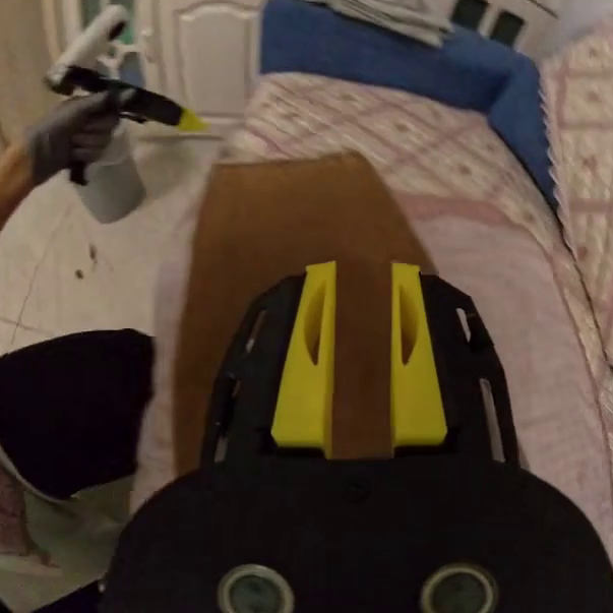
distance from camera to the spot at pixel (212, 53) (cm) = 88
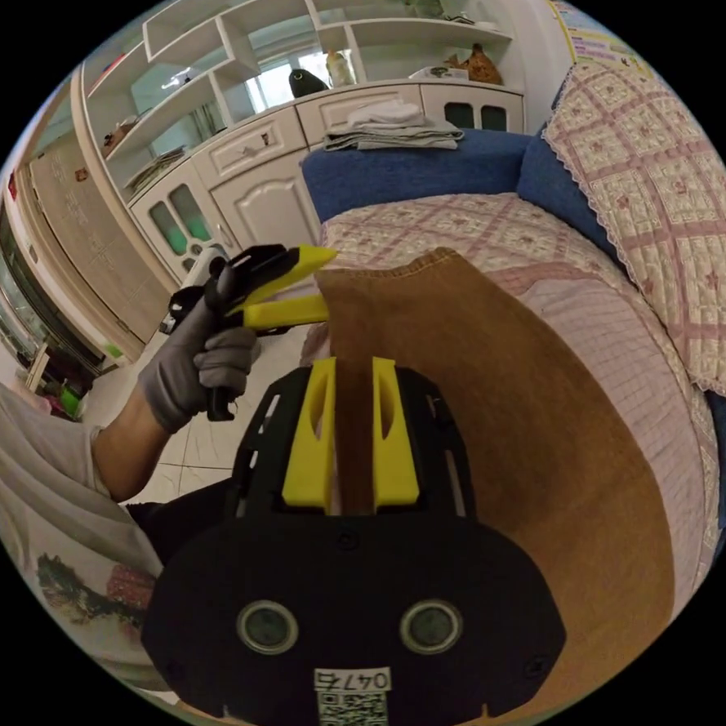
distance from camera to the spot at pixel (199, 465) (cm) = 94
